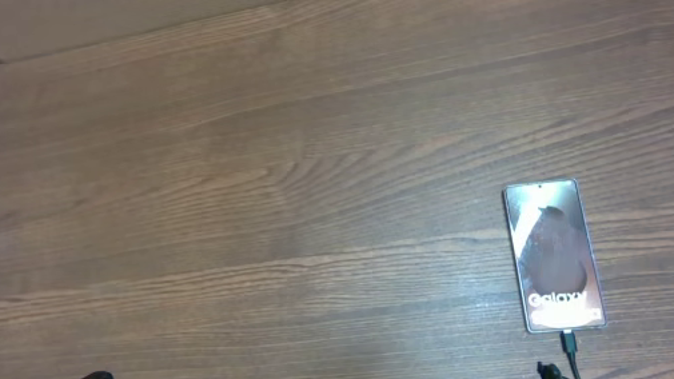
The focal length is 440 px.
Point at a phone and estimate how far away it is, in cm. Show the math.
Location: (550, 238)
Edge pixels: (540, 182), (567, 328)
Size in the image = √((567 − 540)² + (328 − 182)²) = 148 px
True size ≈ 16.3 cm
Distance = focal length × true size ÷ size in the image = 440 × 16.3 ÷ 148 = 48.5 cm
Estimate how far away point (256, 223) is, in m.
0.543
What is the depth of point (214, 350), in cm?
51.2
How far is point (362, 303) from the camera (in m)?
0.497
